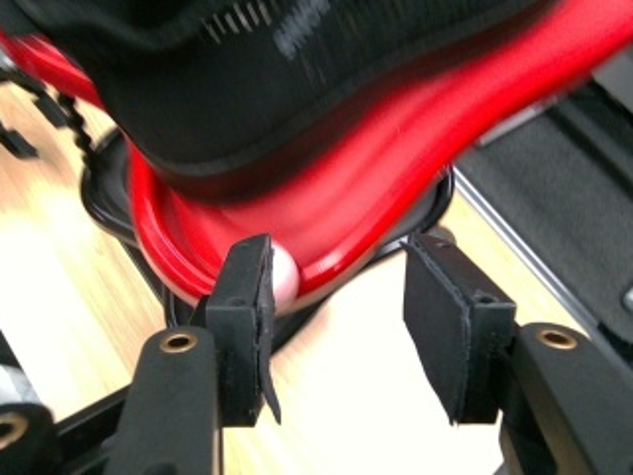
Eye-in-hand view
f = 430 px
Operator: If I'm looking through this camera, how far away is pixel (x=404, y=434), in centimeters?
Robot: Estimated at 49.9 centimeters.
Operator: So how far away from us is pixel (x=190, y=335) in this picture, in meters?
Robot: Roughly 0.069 meters.
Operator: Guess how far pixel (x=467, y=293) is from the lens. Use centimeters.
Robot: That's 7.6 centimeters.
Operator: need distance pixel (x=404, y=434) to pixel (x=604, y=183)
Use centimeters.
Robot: My estimate is 166.7 centimeters.
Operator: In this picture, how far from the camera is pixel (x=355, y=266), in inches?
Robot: Maybe 8.1 inches.
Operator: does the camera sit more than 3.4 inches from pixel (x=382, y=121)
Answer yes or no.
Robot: yes
